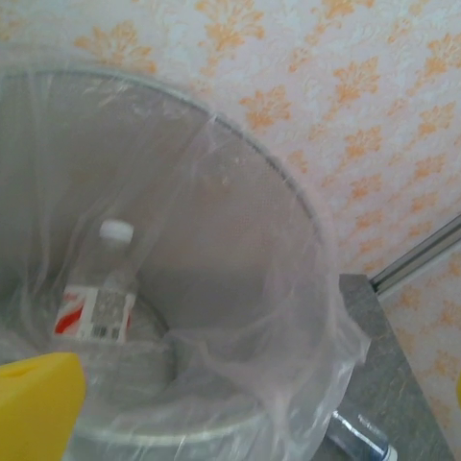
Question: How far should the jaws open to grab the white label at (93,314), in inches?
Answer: 2.4 in.

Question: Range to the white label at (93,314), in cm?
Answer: 34.5 cm.

